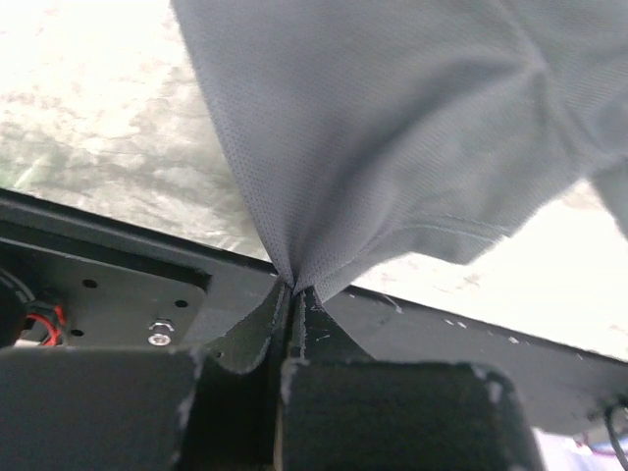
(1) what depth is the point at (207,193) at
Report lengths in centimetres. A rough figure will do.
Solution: 16 centimetres.
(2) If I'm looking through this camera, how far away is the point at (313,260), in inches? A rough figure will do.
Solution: The camera is 6 inches from the point at (313,260).
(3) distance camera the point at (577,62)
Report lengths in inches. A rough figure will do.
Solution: Roughly 5 inches.
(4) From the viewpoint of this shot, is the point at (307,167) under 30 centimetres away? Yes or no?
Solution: Yes
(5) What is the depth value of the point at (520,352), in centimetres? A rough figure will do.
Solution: Looks like 28 centimetres.
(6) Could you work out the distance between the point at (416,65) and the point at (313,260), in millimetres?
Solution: ~79 millimetres
